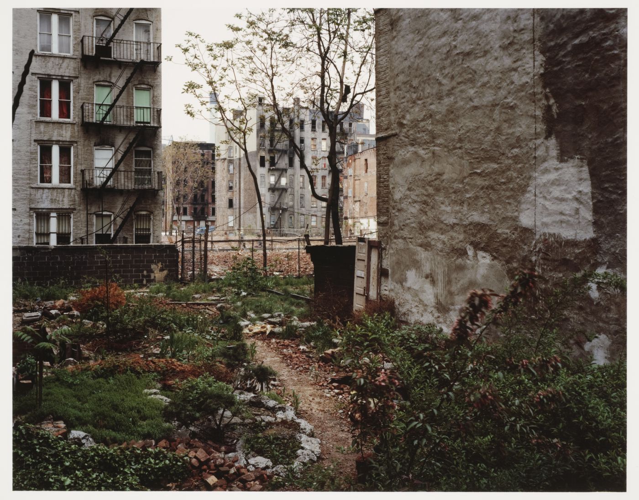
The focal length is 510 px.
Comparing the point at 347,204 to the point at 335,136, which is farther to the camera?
the point at 347,204

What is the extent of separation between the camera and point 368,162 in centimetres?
3494

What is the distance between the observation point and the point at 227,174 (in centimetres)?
3222

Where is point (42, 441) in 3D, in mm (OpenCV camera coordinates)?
(-2186, 1513, 3982)

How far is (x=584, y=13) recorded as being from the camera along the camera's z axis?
454 centimetres

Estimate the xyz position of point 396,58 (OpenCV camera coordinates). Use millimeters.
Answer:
(1066, -2654, 7004)

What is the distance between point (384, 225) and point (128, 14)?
4.29m

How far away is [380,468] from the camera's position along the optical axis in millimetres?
3742

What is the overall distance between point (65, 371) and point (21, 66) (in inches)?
136

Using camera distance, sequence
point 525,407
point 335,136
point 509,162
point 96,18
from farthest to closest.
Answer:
point 335,136, point 96,18, point 509,162, point 525,407

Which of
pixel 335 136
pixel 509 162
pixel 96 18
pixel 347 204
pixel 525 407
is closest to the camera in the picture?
pixel 525 407

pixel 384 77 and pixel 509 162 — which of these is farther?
pixel 384 77

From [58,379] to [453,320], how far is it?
437cm

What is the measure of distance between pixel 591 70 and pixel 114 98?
613 centimetres

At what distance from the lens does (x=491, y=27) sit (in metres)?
5.41

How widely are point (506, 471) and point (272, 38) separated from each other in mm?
9125

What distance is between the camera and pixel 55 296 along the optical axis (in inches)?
274

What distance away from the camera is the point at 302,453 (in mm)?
4301

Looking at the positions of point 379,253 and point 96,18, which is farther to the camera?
point 379,253

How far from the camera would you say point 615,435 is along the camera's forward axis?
3529 millimetres

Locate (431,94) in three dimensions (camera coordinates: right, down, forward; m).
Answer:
(1.40, -1.95, 6.33)

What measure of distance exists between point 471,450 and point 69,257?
6244 mm

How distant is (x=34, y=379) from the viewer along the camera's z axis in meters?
4.78
